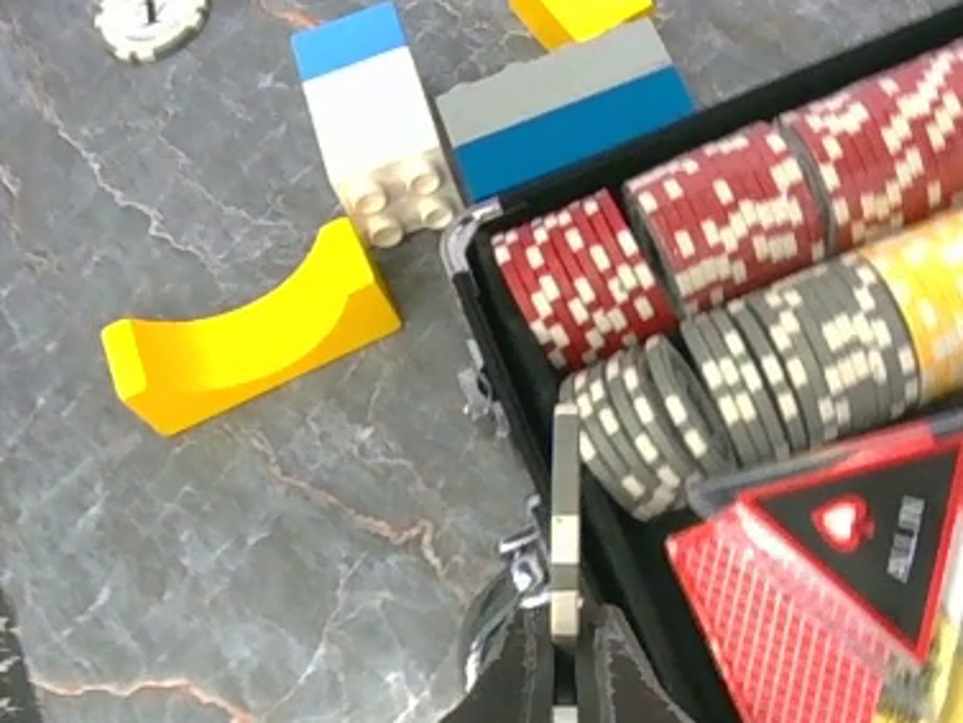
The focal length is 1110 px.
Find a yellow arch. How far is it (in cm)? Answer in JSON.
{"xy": [197, 369], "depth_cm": 30.6}
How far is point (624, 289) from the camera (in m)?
0.26
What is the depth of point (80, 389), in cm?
32.5
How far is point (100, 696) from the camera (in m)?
0.29
